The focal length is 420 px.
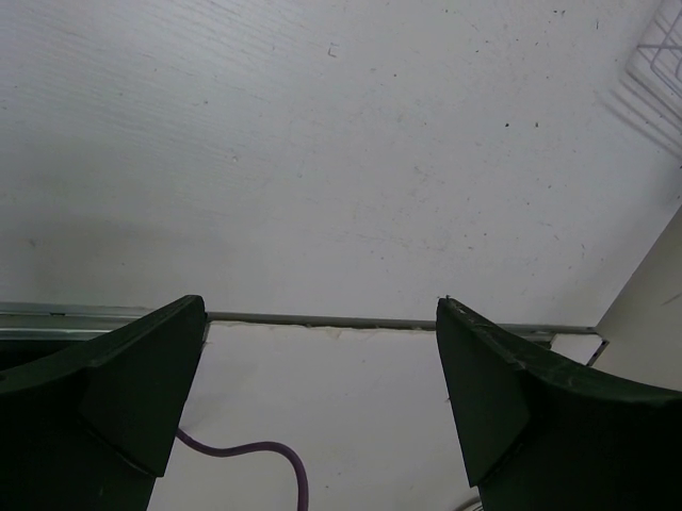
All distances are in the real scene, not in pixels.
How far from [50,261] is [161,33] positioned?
162 mm

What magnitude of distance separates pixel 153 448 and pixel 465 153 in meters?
0.38

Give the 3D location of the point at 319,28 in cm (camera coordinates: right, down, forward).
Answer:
(-0.9, -15.8, 28.3)

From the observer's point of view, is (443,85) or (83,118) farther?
(443,85)

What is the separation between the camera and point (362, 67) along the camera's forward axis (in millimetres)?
312

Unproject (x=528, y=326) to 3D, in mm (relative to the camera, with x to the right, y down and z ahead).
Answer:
(306, 105, 652)

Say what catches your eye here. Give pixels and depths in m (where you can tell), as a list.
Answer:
- rack (660, 53): 0.475 m
- purple cable (262, 445)

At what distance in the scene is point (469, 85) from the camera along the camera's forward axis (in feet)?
1.21

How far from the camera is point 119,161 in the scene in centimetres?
26.5

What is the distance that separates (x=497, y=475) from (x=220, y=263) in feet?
0.91

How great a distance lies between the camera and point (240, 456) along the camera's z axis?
1.523ft

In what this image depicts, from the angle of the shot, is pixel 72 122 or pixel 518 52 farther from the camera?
pixel 518 52

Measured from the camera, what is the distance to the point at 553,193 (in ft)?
1.66

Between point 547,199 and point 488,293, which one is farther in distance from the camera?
point 488,293

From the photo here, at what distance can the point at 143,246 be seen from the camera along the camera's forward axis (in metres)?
0.30

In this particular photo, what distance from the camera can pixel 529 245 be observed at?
537 millimetres

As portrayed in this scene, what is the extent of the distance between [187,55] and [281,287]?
20.0 centimetres

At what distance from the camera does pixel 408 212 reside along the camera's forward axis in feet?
1.34
